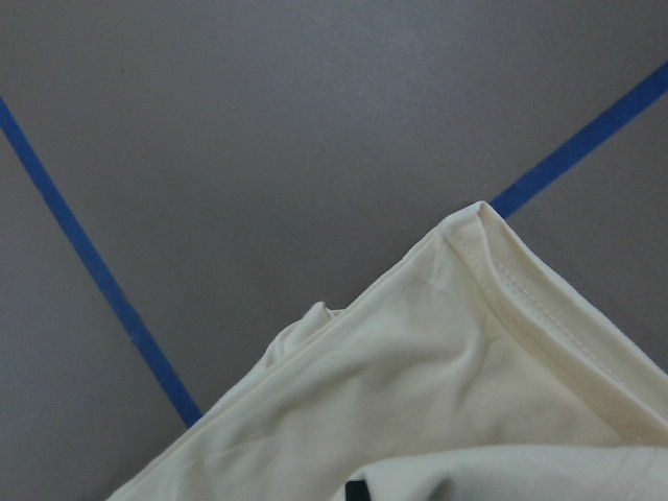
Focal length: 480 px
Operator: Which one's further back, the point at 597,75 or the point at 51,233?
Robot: The point at 51,233
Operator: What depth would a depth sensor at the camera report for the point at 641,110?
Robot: 19.9 cm
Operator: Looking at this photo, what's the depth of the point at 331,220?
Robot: 22.2 cm
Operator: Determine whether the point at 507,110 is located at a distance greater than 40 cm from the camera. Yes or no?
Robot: No
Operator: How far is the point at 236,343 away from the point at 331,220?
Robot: 7.3 cm
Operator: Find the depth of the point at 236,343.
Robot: 22.7 cm
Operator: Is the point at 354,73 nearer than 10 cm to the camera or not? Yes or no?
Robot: No
